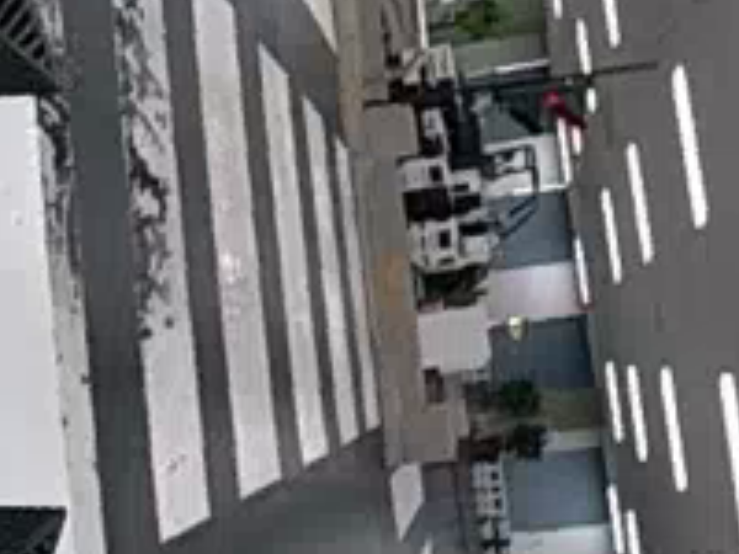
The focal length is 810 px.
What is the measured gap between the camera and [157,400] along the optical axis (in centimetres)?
246.7

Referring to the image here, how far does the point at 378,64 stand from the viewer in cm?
777.7

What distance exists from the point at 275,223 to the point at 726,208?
330.6cm

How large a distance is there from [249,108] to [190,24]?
2.385ft

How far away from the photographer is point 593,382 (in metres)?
14.00

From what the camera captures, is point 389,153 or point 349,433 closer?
point 349,433

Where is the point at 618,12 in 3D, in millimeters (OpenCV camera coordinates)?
(2518, -2676, 8234)

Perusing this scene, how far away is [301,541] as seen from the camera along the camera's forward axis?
149.70 inches

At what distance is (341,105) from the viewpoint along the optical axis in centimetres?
650.3

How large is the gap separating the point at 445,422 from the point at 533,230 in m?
7.89

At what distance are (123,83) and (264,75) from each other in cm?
181.3

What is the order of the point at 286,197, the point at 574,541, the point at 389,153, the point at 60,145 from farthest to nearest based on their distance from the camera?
the point at 574,541 > the point at 389,153 > the point at 286,197 > the point at 60,145

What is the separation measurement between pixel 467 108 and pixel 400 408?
454.2 cm

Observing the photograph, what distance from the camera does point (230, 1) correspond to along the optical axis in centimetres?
383.9

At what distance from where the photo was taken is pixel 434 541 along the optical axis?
8621 millimetres

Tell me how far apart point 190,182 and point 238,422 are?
0.96 metres

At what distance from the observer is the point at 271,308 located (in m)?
3.81

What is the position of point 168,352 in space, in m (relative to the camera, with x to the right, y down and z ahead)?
(-0.657, 0.247, 2.595)

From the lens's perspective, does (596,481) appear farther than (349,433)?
Yes

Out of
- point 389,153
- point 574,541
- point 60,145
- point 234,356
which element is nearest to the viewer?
point 60,145

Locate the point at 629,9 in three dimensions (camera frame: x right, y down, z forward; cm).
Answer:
(247.4, -255.2, 774.6)

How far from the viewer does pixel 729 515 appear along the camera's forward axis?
637.2 cm

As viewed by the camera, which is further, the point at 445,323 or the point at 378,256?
the point at 445,323
